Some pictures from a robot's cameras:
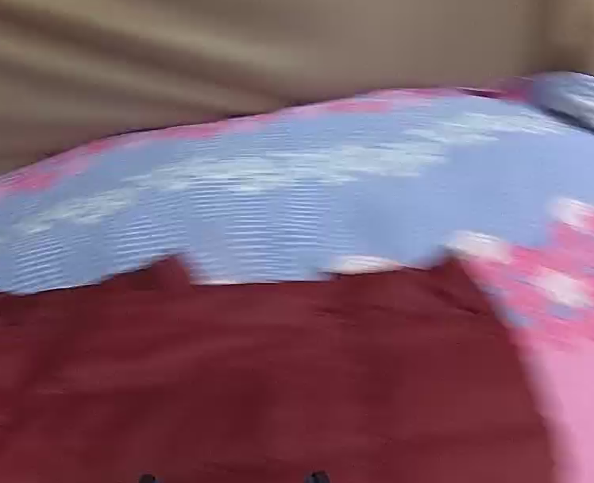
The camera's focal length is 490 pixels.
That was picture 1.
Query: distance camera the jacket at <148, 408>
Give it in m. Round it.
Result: ~0.25 m
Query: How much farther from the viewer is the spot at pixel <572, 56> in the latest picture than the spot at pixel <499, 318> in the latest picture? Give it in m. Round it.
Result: ~0.21 m
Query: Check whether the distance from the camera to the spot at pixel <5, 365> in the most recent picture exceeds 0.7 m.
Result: No
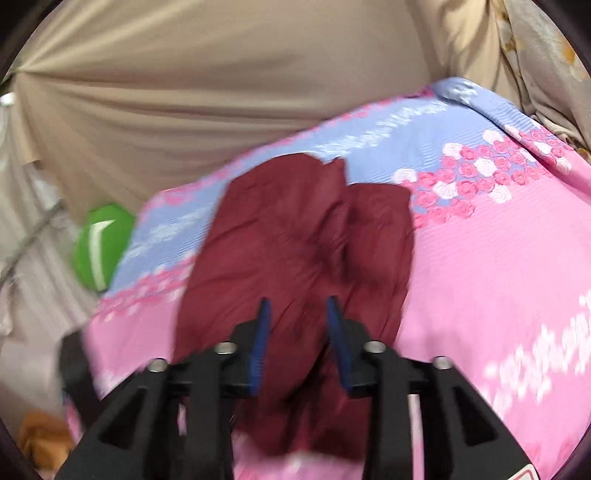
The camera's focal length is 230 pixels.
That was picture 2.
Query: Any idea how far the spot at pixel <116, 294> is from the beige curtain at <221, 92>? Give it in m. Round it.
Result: ~0.73 m
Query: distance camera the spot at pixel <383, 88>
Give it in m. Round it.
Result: ~0.39 m
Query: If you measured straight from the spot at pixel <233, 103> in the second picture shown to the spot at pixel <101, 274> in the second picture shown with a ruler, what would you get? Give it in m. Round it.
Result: ~0.80 m
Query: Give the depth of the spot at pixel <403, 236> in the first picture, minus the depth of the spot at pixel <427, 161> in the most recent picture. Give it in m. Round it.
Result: 0.08 m
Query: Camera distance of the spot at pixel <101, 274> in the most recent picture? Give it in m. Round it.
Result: ~0.66 m
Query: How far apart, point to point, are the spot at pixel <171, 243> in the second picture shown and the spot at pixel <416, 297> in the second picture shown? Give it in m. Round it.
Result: ~0.64 m
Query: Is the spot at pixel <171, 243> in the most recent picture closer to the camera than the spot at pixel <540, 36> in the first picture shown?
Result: No
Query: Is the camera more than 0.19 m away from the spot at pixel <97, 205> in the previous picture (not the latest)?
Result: Yes
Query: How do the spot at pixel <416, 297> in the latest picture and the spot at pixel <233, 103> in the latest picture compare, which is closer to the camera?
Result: The spot at pixel <416, 297> in the latest picture
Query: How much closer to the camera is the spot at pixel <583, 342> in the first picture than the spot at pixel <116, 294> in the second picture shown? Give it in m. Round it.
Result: 0.32 m
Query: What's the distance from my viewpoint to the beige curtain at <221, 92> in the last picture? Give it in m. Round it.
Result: ~0.40 m
